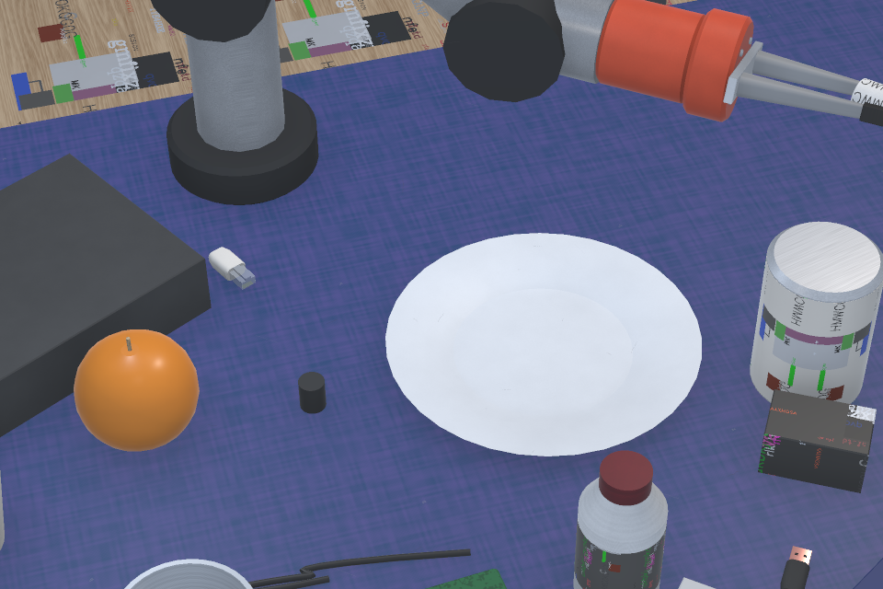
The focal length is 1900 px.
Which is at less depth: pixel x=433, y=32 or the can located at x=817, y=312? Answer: The can located at x=817, y=312
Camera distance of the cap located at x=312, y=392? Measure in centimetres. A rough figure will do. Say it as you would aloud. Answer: One hundred twenty-three centimetres
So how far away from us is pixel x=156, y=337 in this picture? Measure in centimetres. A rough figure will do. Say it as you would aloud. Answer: One hundred twenty centimetres
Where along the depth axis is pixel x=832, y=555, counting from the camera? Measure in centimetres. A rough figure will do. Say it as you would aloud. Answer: One hundred fifteen centimetres
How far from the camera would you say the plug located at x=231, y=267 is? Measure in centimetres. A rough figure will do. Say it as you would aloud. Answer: One hundred thirty-three centimetres
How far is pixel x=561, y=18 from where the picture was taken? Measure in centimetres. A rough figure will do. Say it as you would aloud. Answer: One hundred thirty-one centimetres
